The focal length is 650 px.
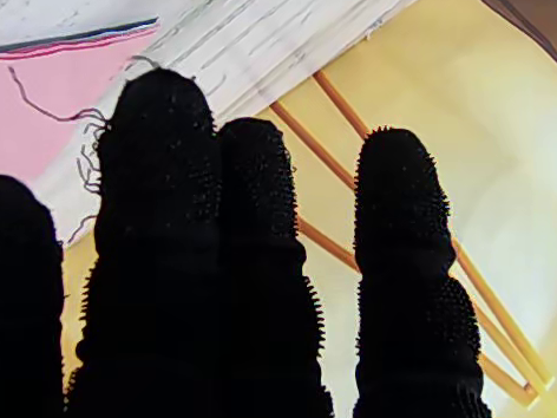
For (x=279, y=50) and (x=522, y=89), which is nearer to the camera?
(x=279, y=50)

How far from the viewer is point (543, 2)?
765 millimetres

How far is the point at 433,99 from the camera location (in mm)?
671

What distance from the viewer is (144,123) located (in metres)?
0.092

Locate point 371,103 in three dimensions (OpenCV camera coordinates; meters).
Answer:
(0.094, -0.109, 0.655)

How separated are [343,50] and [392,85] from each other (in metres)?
0.064

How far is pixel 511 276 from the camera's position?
61.1cm

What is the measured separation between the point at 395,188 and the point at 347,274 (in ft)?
1.517

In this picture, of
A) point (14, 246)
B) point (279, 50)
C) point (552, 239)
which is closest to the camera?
point (14, 246)

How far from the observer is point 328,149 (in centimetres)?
62.7

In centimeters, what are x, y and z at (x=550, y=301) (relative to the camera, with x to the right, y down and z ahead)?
(25.1, 8.4, 61.0)

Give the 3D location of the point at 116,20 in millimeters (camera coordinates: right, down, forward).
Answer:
(-61, -71, 237)

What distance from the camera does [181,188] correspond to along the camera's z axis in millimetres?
92

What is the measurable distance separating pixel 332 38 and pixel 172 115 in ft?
1.629

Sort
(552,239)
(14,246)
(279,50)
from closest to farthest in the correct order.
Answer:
1. (14,246)
2. (279,50)
3. (552,239)

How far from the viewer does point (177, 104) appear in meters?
0.094

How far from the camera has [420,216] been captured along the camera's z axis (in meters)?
0.122

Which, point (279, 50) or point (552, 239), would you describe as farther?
point (552, 239)

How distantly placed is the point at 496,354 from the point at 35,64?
48.6 cm

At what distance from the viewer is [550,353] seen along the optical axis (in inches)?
23.28

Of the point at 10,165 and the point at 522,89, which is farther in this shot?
the point at 522,89

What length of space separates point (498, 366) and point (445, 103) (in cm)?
26.6
